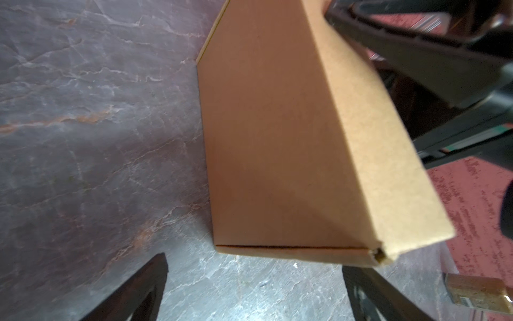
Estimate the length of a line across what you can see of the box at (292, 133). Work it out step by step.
True span ~ 16.1 cm
Endpoints: (204, 142), (401, 123)
Apparent span = sqrt((401 - 204)**2 + (142 - 123)**2) = 198 px
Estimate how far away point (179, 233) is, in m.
0.157
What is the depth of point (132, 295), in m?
0.069
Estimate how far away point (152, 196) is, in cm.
15.5
